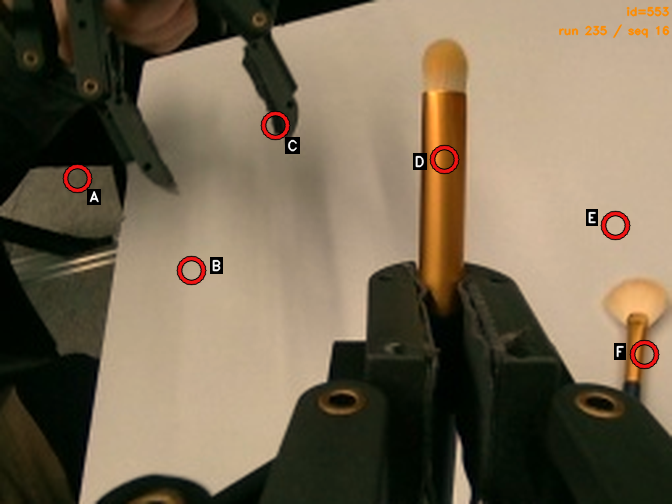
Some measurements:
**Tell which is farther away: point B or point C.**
Point B

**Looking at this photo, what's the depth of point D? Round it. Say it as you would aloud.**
Nine centimetres

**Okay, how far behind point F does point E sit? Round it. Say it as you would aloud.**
Five centimetres

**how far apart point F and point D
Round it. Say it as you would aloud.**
Twenty centimetres

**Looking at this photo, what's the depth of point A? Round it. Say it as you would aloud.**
One hundred fifty-five centimetres

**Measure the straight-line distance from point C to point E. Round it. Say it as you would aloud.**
Eighteen centimetres

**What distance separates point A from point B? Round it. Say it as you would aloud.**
One hundred thirty-five centimetres

